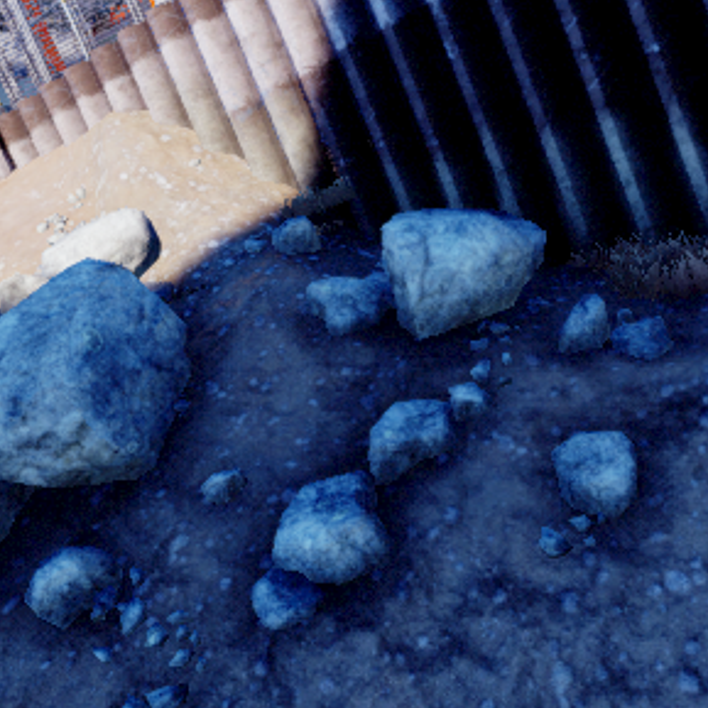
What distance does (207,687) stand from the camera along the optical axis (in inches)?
147

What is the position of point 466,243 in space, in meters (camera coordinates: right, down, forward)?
(0.71, -0.70, 4.76)

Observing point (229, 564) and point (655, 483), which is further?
point (229, 564)

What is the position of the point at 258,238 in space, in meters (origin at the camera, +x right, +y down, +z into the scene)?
(-0.76, -1.00, 6.65)

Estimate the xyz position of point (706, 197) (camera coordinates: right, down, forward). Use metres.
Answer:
(2.59, -1.15, 5.34)

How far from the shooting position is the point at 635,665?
307 cm

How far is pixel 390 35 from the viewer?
630cm

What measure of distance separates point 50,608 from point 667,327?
3.56m

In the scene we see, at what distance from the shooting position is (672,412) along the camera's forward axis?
12.1ft

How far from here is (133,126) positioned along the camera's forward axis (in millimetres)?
8206

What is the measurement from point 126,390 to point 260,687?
6.34 ft

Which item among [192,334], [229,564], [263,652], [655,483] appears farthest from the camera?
[192,334]

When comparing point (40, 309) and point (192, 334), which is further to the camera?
point (192, 334)

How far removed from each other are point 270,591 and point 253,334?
2.07 m

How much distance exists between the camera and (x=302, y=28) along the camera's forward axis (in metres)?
6.85

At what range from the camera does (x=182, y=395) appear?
17.1 ft

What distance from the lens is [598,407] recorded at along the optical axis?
13.0 ft

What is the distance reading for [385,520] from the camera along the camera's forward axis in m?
3.97

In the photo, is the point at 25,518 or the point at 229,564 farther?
the point at 25,518

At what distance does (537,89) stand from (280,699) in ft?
14.6

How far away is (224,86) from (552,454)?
17.4ft

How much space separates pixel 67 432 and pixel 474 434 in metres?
2.16

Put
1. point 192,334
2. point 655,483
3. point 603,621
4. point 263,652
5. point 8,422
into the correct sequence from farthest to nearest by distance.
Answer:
point 192,334 → point 8,422 → point 263,652 → point 655,483 → point 603,621
